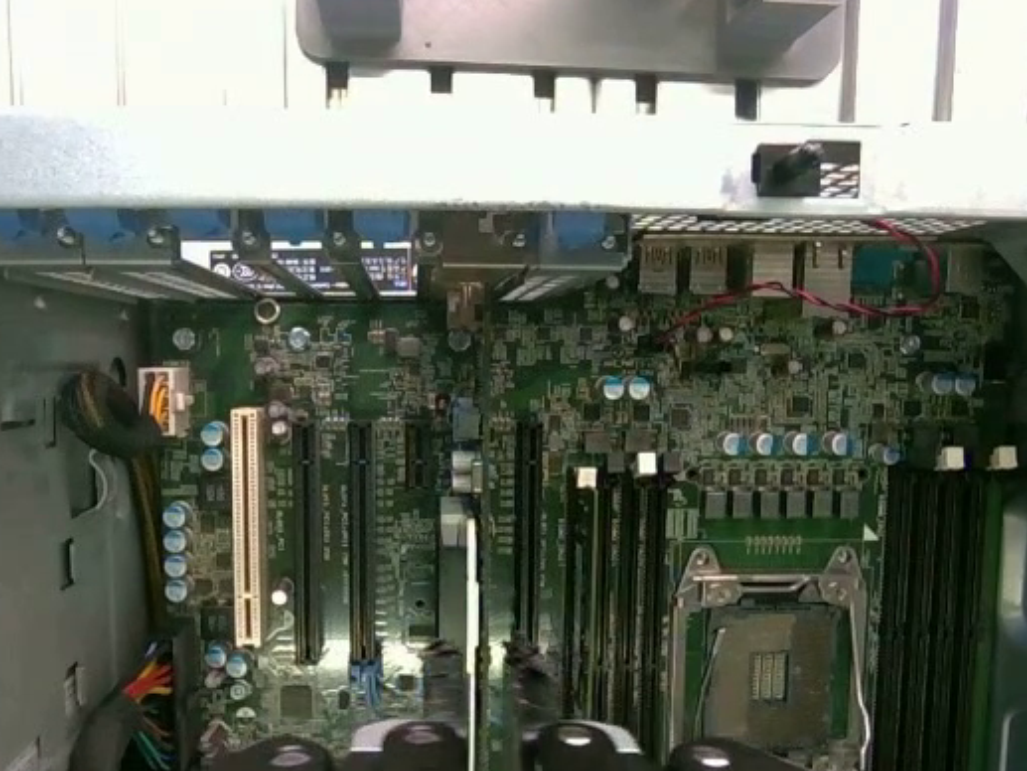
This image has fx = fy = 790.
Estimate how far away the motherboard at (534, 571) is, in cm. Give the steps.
Real span ≈ 30.8 cm
Endpoints: (179, 617), (986, 514)
Span in the image = √((986 − 179)² + (617 − 514)²) = 814 px
Distance from the camera = focal length × real span ÷ span in the image = 790 × 30.8 ÷ 814 = 29.9 cm
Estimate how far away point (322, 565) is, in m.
0.29
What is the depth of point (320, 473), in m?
0.29
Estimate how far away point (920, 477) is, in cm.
29.4
